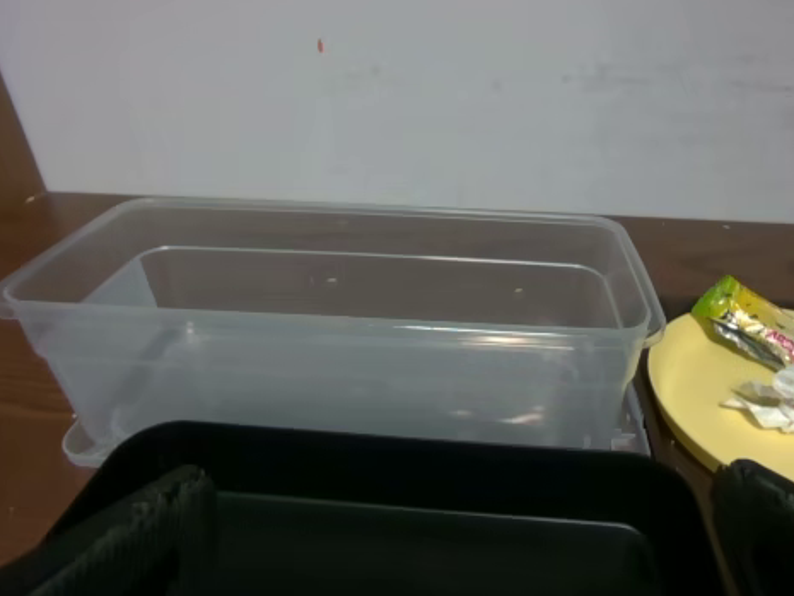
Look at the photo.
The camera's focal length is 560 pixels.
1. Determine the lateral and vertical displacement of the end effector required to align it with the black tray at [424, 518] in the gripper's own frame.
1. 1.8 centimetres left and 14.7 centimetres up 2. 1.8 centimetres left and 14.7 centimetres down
2. 1.8 centimetres left and 14.7 centimetres down
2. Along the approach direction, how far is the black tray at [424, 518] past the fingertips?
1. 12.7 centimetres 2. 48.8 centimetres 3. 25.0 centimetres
1. 12.7 centimetres
